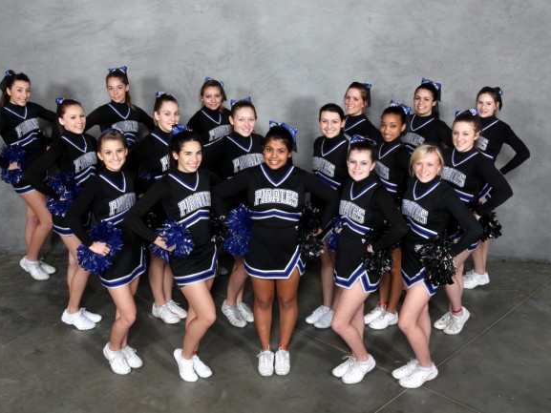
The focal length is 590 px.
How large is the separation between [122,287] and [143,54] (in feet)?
8.35

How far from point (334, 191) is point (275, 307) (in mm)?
1407

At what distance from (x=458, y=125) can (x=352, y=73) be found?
1628 mm

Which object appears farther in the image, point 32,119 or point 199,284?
point 32,119

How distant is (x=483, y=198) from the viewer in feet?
14.9

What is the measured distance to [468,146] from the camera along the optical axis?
385 cm

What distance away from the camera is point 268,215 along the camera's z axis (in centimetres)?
344

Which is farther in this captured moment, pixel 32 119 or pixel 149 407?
pixel 32 119

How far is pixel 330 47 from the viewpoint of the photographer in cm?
517

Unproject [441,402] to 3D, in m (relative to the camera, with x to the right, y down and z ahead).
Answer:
(0.95, 1.12, 3.36)

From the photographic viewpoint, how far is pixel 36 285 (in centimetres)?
487

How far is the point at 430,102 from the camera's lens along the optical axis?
451 centimetres

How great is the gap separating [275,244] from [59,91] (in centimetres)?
294

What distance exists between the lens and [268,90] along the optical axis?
5.32 meters

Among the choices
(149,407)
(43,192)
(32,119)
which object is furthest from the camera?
(32,119)

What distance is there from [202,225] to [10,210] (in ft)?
9.65

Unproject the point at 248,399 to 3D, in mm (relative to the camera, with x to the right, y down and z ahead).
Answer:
(-154, 1109, 3388)

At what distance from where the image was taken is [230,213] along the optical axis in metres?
3.45

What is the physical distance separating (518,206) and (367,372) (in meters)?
2.58

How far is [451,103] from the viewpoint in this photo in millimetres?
5168

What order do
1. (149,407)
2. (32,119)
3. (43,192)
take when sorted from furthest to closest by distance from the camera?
(32,119)
(43,192)
(149,407)

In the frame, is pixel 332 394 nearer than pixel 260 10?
Yes

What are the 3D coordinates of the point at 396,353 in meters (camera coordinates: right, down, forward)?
(0.79, 0.96, 3.86)
